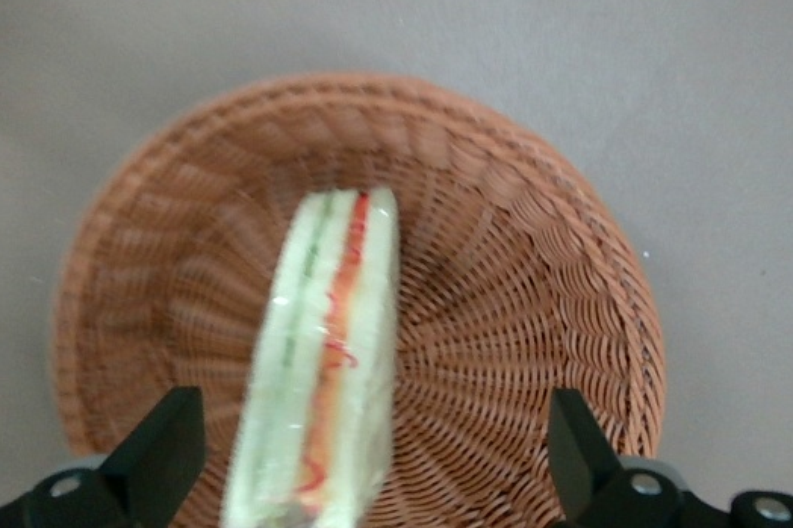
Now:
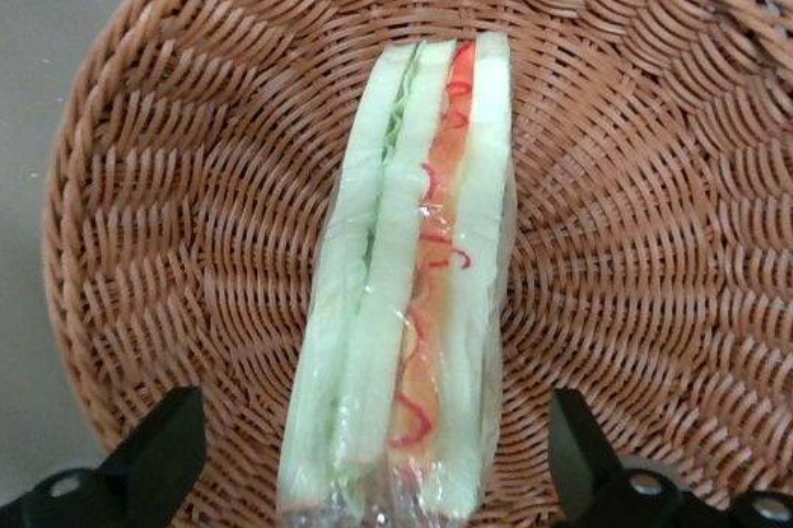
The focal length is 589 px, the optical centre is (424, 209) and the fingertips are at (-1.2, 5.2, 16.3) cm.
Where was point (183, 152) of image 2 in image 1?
[157, 266]
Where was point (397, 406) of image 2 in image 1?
[302, 464]
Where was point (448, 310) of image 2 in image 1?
[339, 398]
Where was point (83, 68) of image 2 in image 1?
[84, 217]
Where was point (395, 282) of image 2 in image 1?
[304, 379]
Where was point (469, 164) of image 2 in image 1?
[359, 292]
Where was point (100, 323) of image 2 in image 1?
[91, 400]
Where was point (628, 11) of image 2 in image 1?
[479, 171]
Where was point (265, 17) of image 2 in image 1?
[220, 171]
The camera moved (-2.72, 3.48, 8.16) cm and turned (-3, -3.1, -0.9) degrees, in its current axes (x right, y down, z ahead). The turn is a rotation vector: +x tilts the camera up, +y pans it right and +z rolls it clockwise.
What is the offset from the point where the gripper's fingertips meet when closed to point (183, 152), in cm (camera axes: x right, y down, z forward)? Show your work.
Match in image 1: (157, 266)
Lens distortion: small
With the camera's turn undone = (157, 266) rotated by (3, 3.1, 0.9) degrees = (195, 230)
Shift in y = 230 - 152 = 78 px
Pixels from centre = 230 - 209 = 21 px
Depth = (focal length · move down - pixels from centre · move ahead) / shift = (589 · 3.48 - 21 · 8.16) / 78 = (2049.72 - 171.36) / 78 = 1878.36 / 78 = 24.1 cm
Right of the camera = (x - centre x) · depth / focal length = (183 - 424) · 24.1 / 589 = -9.9 cm
Down from the camera = (y - centre y) · depth / focal length = (152 - 209) · 24.1 / 589 = -2.3 cm
From the fingertips = (right, down, depth) - fingertips = (-9.9, -2.3, 24.1) - (-1.2, 5.2, 16.3) = (-8.7, -7.5, 7.8) cm
Between the fingers? no
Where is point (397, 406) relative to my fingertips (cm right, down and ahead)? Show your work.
Match in image 1: (302, 464)
Lens distortion: small
With the camera's turn undone = (302, 464) rotated by (3, 3.1, 0.9) degrees = (333, 424)
Shift in x = 333 - 397 = -64 px
Pixels from centre = 333 - 424 = -91 px
Depth = (focal length · move right - pixels from centre · move ahead) / shift = (589 · (-2.72) - (-91) · 8.16) / (-64) = (-1602.08 - (-742.56)) / (-64) = -859.52 / (-64) = 13.4 cm
Right of the camera = (x - centre x) · depth / focal length = (397 - 424) · 13.4 / 589 = -0.6 cm
Down from the camera = (y - centre y) · depth / focal length = (406 - 209) · 13.4 / 589 = 4.5 cm
From the fingertips = (right, down, depth) - fingertips = (-0.6, 4.5, 13.4) - (-1.2, 5.2, 16.3) = (0.6, -0.7, -2.9) cm
Between the fingers? maybe
